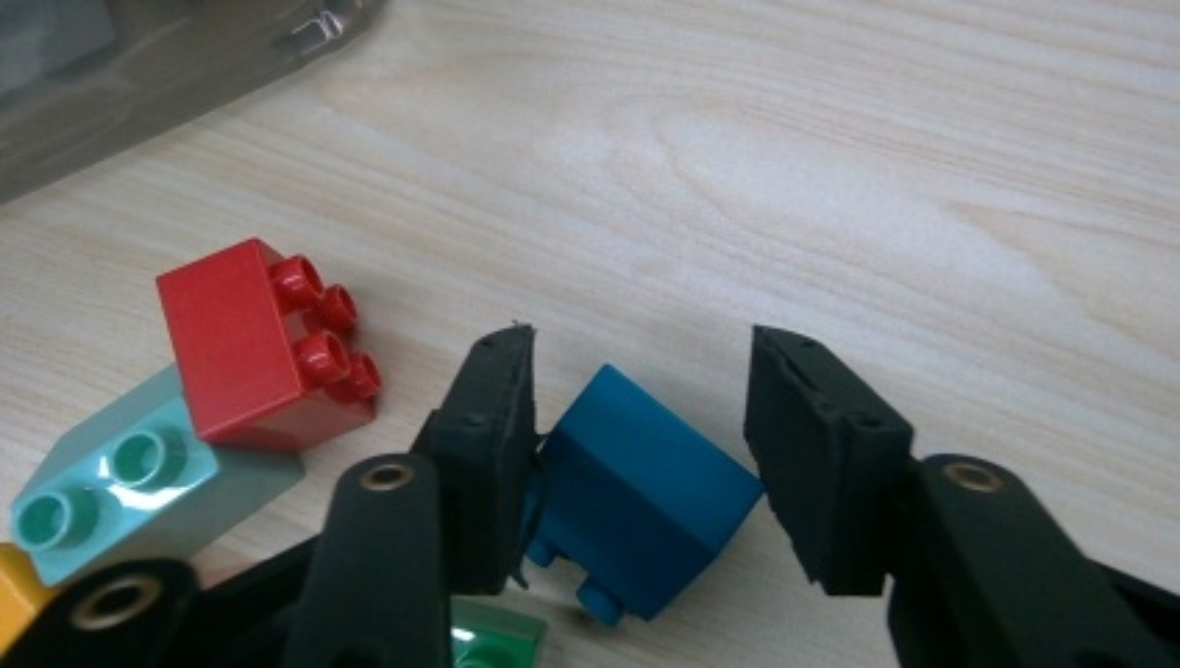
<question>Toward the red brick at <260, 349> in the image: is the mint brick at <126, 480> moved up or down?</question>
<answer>up</answer>
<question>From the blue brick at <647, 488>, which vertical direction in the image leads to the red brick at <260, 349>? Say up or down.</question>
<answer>up</answer>
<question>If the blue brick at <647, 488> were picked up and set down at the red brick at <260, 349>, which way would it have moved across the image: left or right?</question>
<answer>left</answer>
